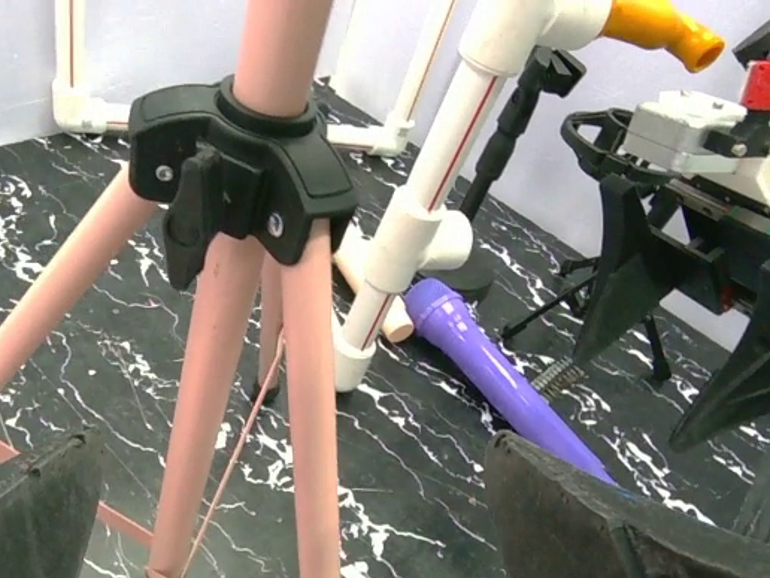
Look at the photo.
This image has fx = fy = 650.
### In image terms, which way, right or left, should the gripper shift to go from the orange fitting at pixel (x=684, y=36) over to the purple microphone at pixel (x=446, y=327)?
left

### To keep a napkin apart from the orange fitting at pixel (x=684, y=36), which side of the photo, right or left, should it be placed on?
left

